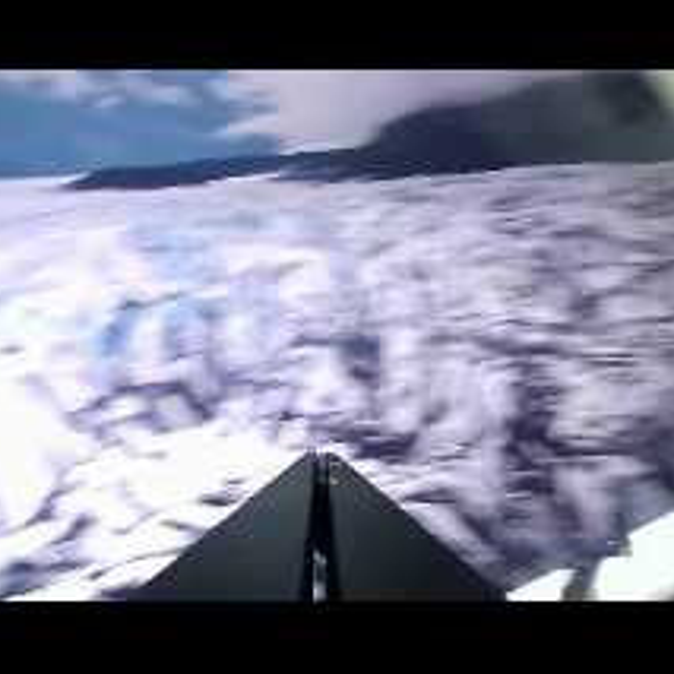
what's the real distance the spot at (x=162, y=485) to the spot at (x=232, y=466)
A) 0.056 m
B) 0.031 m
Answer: A) 0.056 m
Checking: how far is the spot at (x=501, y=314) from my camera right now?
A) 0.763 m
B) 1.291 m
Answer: A) 0.763 m
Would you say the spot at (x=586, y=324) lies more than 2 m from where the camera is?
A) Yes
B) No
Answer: B) No
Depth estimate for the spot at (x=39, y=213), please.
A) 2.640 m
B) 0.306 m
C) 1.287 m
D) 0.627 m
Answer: D) 0.627 m
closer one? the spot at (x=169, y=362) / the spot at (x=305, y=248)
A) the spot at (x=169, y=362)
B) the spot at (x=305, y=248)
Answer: A) the spot at (x=169, y=362)
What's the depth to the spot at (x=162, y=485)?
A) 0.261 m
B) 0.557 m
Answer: B) 0.557 m
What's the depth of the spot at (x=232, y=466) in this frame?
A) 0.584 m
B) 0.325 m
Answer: A) 0.584 m
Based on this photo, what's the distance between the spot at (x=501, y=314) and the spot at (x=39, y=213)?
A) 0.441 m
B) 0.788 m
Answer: A) 0.441 m
